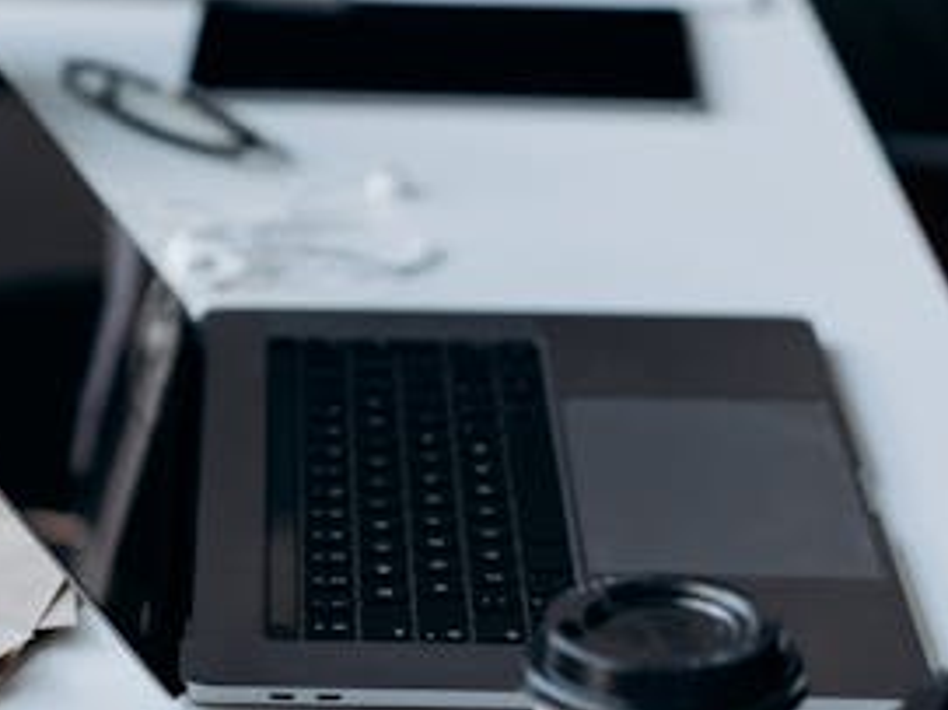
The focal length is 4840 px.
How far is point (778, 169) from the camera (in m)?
2.216
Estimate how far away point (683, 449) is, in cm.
192.7
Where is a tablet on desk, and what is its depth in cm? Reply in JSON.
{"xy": [446, 50], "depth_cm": 237.0}
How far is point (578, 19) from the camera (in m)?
2.409
